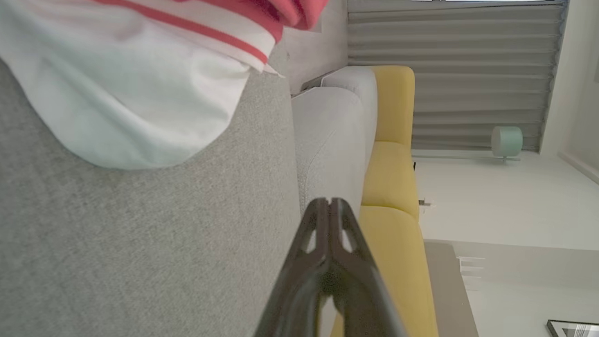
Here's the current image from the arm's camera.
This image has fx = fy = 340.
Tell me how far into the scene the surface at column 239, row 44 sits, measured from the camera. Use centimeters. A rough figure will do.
15 cm, roughly.

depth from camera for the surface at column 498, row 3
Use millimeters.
Maybe 3001 mm.

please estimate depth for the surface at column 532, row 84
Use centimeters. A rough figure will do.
The camera is 315 cm from the surface at column 532, row 84.

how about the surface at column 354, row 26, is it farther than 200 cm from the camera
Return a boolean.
True

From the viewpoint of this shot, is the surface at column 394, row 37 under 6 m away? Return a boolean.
True

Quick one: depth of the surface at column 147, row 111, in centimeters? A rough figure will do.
Close to 13 cm.

